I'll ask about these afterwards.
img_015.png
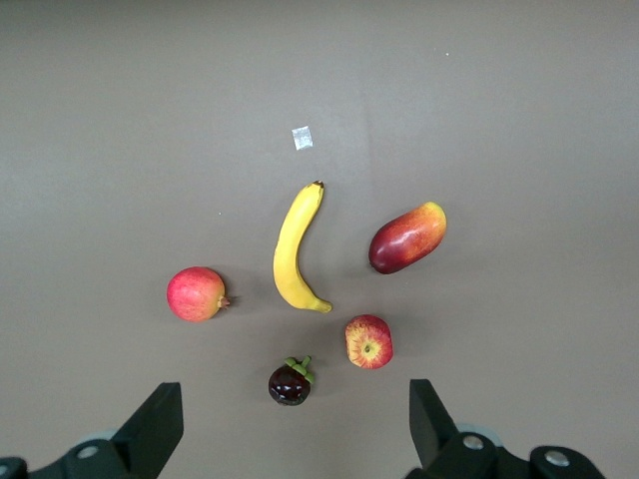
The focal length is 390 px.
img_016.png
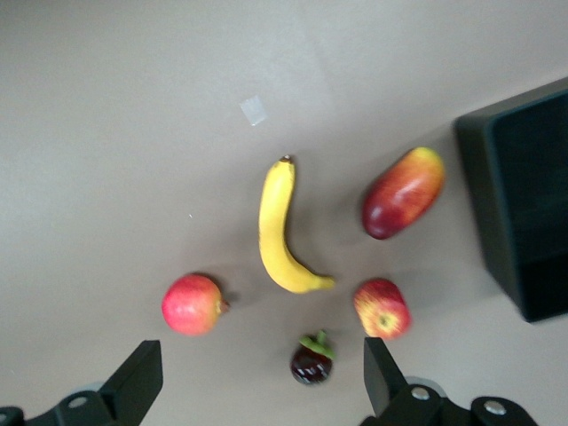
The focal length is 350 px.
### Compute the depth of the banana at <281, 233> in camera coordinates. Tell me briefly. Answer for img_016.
Approximately 43.9 centimeters.

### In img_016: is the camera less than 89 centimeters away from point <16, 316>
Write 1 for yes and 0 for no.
1

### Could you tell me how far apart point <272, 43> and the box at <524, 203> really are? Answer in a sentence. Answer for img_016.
That's roughly 37.3 centimeters.

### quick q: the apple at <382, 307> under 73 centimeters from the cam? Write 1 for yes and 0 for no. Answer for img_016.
1

